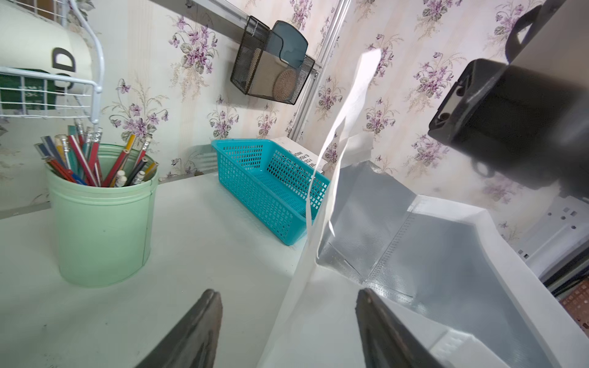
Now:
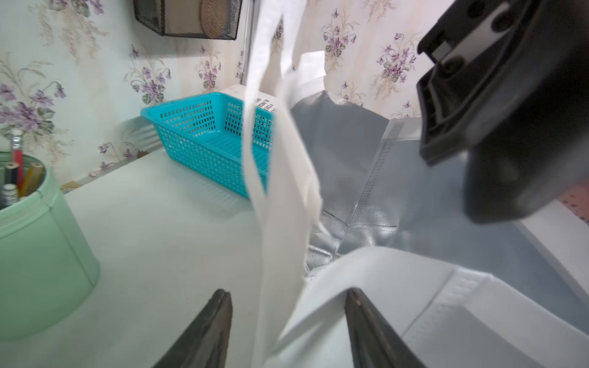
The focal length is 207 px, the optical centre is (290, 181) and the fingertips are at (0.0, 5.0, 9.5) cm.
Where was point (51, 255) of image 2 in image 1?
[135, 229]
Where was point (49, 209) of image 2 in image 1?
[150, 195]
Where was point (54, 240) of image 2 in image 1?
[141, 219]
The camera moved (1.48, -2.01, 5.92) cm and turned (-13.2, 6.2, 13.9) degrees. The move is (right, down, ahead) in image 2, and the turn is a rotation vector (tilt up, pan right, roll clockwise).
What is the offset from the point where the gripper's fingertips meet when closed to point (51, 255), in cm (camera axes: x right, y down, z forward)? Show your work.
Match in image 1: (135, 229)
Lens distortion: small
Without the rotation = (135, 229) rotated by (13.2, -6.2, -13.9) degrees = (117, 223)
Shift in x = 117 - 51 = 66 px
Pixels from centre = 117 - 290 = -173 px
Depth = (focal length * move right - pixels from centre * move ahead) / shift = (207 * 1.48 - (-173) * 5.92) / 66 = (306.36 - (-1024.16)) / 66 = 1330.52 / 66 = 20.2 cm
Right of the camera: about -23.5 cm
Down from the camera: about 6.9 cm
Offset = (right, down, depth) - fingertips = (-23.5, 6.9, 20.2) - (0.0, 5.0, 9.5) = (-23.5, 1.9, 10.7) cm
Between the fingers? no
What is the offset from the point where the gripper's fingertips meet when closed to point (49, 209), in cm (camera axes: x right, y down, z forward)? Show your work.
Match in image 1: (150, 195)
Lens distortion: small
Without the rotation = (150, 195) rotated by (13.2, -6.2, -13.9) degrees = (119, 186)
Shift in x = 119 - 49 = 70 px
Pixels from centre = 119 - 290 = -171 px
Depth = (focal length * move right - pixels from centre * move ahead) / shift = (207 * 1.48 - (-171) * 5.92) / 70 = (306.36 - (-1012.32)) / 70 = 1318.68 / 70 = 18.8 cm
Right of the camera = (x - centre x) * depth / focal length = (49 - 290) * 18.8 / 207 = -21.9 cm
Down from the camera = (y - centre y) * depth / focal length = (209 - 181) * 18.8 / 207 = 2.5 cm
Offset = (right, down, depth) - fingertips = (-21.9, 2.5, 18.8) - (0.0, 5.0, 9.5) = (-21.9, -2.5, 9.3) cm
Between the fingers? no
